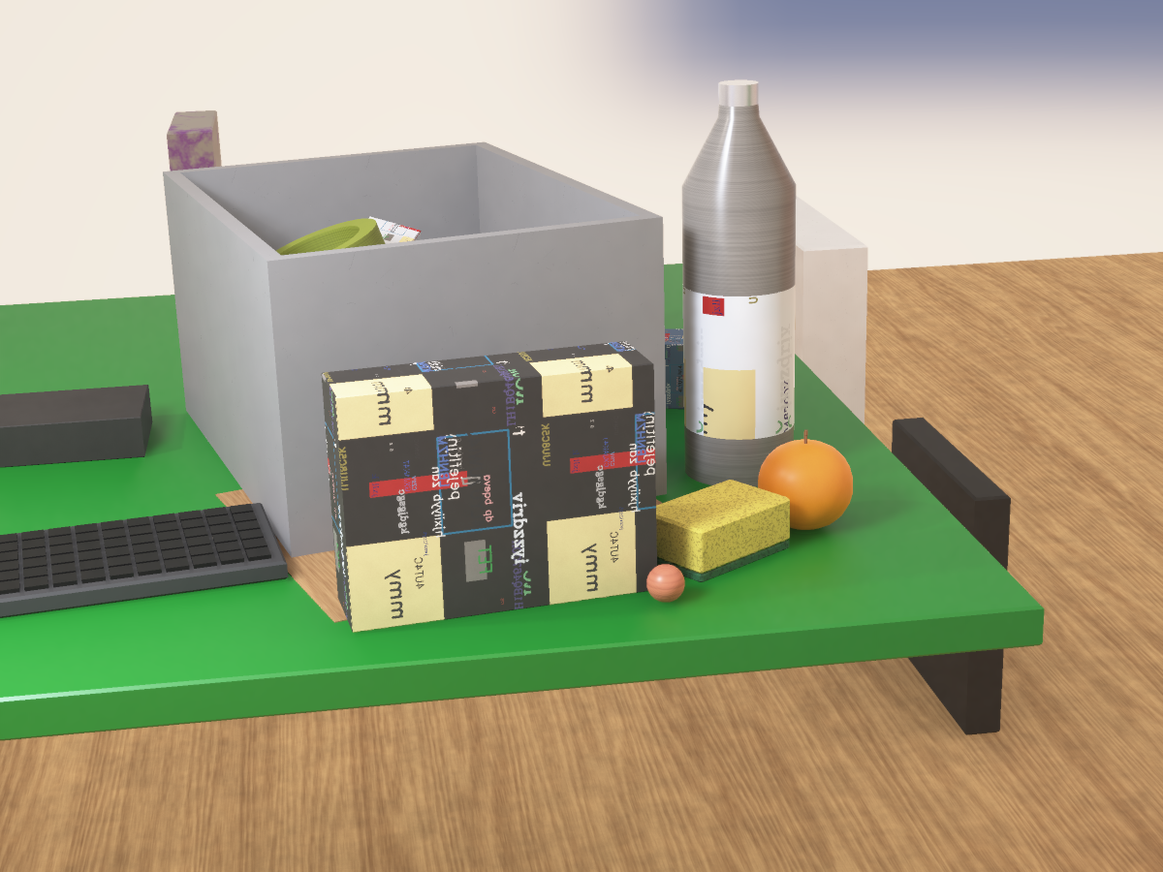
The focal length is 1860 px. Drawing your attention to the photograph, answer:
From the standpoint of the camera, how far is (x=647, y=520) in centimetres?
125.8

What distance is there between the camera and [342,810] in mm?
2892

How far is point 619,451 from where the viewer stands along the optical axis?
48.72 inches

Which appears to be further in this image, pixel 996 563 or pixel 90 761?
pixel 90 761

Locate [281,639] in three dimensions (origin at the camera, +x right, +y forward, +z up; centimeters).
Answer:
(-19.6, 121.7, -13.3)

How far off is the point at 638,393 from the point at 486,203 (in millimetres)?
544

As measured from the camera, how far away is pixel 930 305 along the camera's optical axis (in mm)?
5754

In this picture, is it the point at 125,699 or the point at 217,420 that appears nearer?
the point at 125,699

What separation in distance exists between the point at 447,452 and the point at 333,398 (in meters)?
0.082

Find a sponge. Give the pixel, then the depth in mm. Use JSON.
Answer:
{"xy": [721, 529], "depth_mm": 1289}

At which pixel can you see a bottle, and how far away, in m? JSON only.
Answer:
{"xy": [738, 295], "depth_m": 1.421}

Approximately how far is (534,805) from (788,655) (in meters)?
1.740

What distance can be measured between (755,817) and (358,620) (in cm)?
173.1

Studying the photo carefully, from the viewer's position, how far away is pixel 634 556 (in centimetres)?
126.3

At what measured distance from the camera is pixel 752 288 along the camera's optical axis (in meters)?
1.419

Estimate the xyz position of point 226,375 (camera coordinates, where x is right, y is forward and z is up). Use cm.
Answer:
(-28.4, 149.1, 4.9)

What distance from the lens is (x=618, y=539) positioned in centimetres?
125.6

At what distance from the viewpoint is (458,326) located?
135.2 cm
